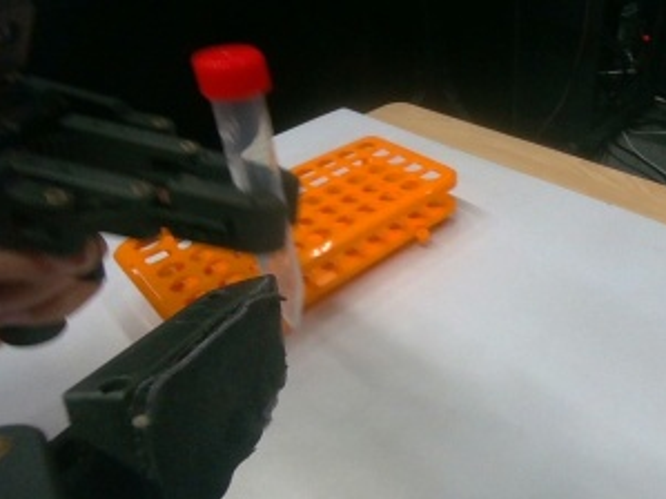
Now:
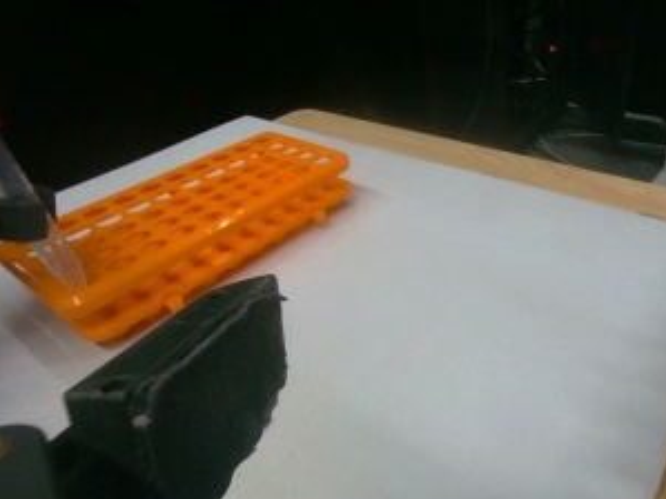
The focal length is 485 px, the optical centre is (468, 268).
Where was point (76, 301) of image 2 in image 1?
hidden
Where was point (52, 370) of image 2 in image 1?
hidden
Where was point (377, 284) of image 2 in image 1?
[484, 322]
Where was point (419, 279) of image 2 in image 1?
[530, 321]
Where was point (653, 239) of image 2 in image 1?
out of view
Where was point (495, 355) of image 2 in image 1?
[619, 429]
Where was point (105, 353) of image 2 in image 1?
hidden
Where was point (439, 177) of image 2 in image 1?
[547, 197]
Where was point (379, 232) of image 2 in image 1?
[484, 259]
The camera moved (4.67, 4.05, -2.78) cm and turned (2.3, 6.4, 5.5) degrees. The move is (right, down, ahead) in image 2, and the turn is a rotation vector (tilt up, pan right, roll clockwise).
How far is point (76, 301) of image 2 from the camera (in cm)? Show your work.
Same point in image 1: hidden, so can't triangulate
Depth ≈ 29.3 cm
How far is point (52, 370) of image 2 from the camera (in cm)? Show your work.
Same point in image 1: hidden, so can't triangulate
Depth ≈ 31.1 cm
